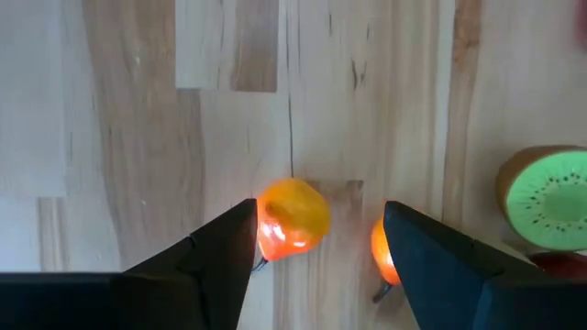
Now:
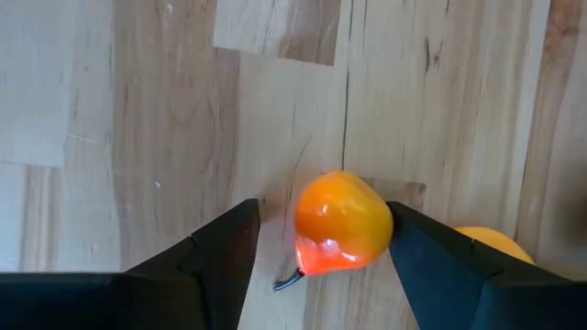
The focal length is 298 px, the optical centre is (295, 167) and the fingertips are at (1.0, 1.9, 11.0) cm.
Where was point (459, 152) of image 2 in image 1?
[388, 152]
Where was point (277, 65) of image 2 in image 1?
[230, 97]
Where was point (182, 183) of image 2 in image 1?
[164, 200]
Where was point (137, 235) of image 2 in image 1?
[131, 244]
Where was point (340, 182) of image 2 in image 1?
[290, 188]
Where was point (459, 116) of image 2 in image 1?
[386, 123]
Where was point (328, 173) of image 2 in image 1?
[281, 181]
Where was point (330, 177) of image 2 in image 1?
[282, 184]
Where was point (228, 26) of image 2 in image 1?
[187, 69]
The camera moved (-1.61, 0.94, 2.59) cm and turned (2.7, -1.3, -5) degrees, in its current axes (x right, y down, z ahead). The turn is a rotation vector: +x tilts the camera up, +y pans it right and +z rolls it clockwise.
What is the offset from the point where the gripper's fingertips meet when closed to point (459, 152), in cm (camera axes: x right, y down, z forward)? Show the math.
Match in image 1: (388, 152)
Lens distortion: small
Corrected for the turn = (388, 152) rotated by (-2.7, 1.3, 5) degrees = (396, 174)
Parallax in x = 396 − 459 = -63 px
Pixels from centre = 396 − 295 = 101 px
Depth = (focal length × move right − pixels from centre × move ahead) ÷ parallax = (298 × (-1.61) − 101 × 2.59) ÷ (-63) = (-479.78 − 261.59) ÷ (-63) = -741.37 ÷ (-63) = 11.8 cm
Right of the camera = (x − centre x) × depth ÷ focal length = (459 − 295) × 11.8 ÷ 298 = 6.5 cm
Down from the camera = (y − centre y) × depth ÷ focal length = (152 − 167) × 11.8 ÷ 298 = -0.6 cm
Offset = (right, down, depth) − fingertips = (6.5, -0.6, 11.8) − (1.0, 1.9, 11.0) = (5.5, -2.5, 0.8) cm
Between the fingers? no
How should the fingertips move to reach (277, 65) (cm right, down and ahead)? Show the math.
Match in image 1: (230, 97)
Lens distortion: small
Corrected for the turn = (230, 97) rotated by (-2.7, 1.3, 5) degrees = (243, 107)
Parallax in y = 107 − 65 = 42 px
Pixels from centre = 107 − 167 = -60 px
Depth = (focal length × move down − pixels from centre × move ahead) ÷ parallax = (298 × 0.94 − (-60) × 2.59) ÷ 42 = (280.12 − (-155.4)) ÷ 42 = 435.52 ÷ 42 = 10.4 cm
Right of the camera = (x − centre x) × depth ÷ focal length = (277 − 295) × 10.4 ÷ 298 = -0.6 cm
Down from the camera = (y − centre y) × depth ÷ focal length = (65 − 167) × 10.4 ÷ 298 = -3.6 cm
Offset = (right, down, depth) − fingertips = (-0.6, -3.6, 10.4) − (1.0, 1.9, 11.0) = (-1.6, -5.5, -0.6) cm
Between the fingers? no
